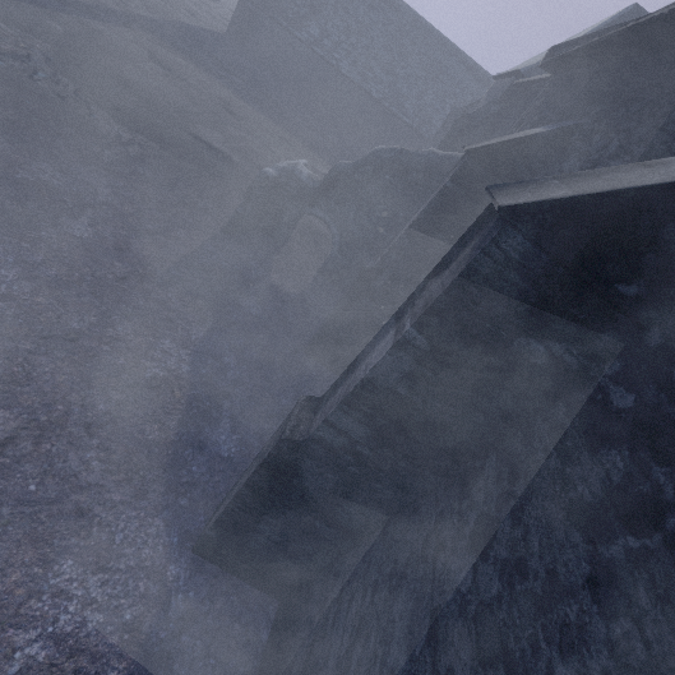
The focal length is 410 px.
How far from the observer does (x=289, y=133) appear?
1990cm

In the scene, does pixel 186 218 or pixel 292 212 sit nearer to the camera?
pixel 186 218

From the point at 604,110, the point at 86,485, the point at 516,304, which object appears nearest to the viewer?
the point at 516,304

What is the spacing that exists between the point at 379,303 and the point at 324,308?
2874 mm

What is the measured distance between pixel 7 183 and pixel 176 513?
6432 millimetres

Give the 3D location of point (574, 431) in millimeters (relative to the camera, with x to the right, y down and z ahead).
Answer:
(1428, 564, 2428)

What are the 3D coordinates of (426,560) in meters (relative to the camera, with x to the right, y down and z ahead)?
(0.64, 1.59, 2.97)

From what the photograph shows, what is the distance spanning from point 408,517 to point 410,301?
184 centimetres

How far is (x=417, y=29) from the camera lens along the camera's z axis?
31.1 meters

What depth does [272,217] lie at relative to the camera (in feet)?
35.6

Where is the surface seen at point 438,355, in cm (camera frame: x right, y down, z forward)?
(70, 12, 280)

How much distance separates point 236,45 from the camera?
28.8 m

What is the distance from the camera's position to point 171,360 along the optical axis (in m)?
6.46

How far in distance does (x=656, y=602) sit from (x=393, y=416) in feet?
6.00

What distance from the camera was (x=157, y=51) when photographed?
17.2 meters

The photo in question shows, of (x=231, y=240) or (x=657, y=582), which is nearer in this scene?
(x=657, y=582)

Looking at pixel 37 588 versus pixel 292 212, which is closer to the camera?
pixel 37 588

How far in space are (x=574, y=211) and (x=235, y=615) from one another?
5030 mm

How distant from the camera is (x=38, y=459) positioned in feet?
15.0

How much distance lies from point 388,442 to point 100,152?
983 cm

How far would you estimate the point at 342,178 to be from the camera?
32.4 ft

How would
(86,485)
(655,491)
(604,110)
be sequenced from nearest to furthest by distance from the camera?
(655,491) < (86,485) < (604,110)

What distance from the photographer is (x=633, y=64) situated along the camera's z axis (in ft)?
16.4
